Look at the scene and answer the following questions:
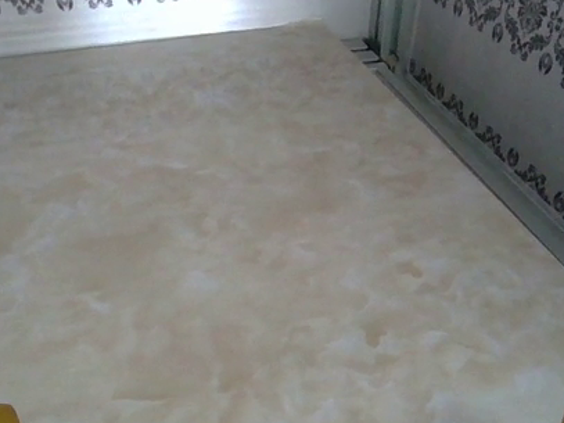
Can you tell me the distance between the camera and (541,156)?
39.9cm

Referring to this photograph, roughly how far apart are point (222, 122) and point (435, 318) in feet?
0.717

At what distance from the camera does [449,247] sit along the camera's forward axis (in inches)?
11.66

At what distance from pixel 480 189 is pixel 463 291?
0.093 metres

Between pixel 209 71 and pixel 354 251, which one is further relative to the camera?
pixel 209 71

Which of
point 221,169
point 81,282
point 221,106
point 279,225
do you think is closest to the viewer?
point 81,282

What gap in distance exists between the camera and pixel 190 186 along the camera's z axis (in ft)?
1.115

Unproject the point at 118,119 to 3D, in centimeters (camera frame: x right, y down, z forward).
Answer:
(-12.0, -6.7, 40.4)

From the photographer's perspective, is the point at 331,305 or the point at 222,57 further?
the point at 222,57

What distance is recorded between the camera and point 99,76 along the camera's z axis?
46.0 cm

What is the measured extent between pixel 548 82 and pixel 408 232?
0.562ft

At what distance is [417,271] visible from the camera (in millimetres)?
282

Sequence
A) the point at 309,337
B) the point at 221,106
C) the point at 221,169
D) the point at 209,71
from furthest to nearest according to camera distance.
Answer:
the point at 209,71
the point at 221,106
the point at 221,169
the point at 309,337

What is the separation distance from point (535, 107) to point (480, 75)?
0.073 meters

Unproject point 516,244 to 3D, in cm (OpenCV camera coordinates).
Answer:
(12.9, 1.8, 29.8)

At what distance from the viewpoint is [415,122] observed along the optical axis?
15.83 inches

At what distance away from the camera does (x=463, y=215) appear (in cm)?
31.8

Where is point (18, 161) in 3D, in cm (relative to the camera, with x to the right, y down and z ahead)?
(-17.4, -3.3, 36.1)

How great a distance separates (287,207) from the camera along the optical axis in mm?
324

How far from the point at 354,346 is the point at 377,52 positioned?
39.7cm

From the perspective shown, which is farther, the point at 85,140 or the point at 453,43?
the point at 453,43

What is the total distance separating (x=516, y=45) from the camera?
40.7 centimetres

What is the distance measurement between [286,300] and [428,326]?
0.226ft
